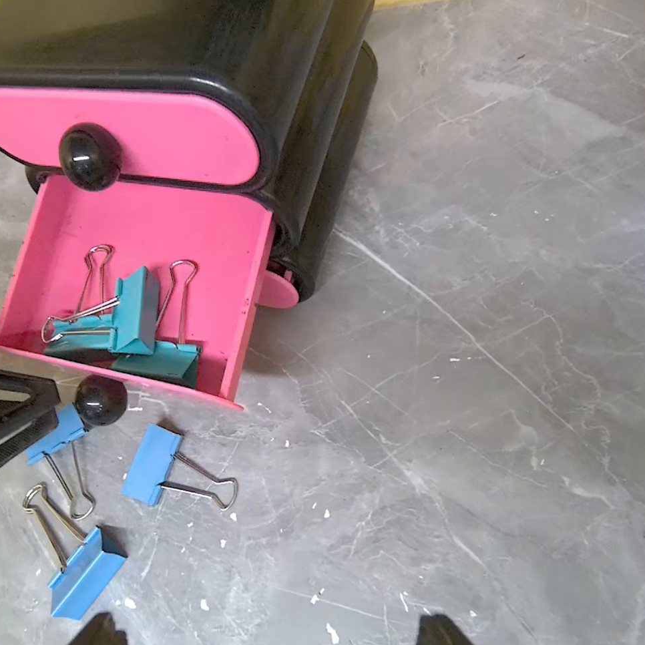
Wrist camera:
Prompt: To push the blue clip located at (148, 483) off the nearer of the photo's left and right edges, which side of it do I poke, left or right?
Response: right

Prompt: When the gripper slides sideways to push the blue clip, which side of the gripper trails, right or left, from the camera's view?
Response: right

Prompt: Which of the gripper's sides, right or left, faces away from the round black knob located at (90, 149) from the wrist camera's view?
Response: right

